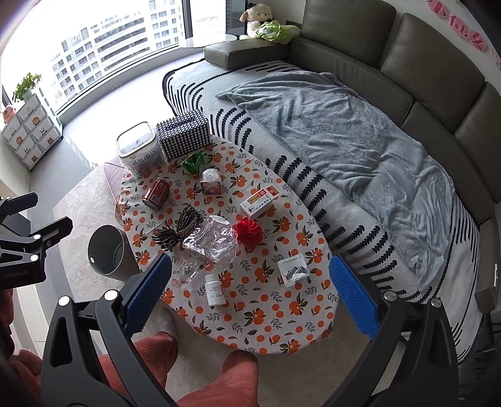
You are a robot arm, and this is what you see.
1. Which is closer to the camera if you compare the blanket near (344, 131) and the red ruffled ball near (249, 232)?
The red ruffled ball
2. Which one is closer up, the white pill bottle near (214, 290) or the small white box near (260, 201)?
The white pill bottle
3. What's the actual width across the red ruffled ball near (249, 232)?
Roughly 0.070 m
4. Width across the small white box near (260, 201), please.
Roughly 0.056 m
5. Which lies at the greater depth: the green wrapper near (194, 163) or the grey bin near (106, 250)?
The grey bin
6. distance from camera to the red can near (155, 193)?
Roughly 0.544 m
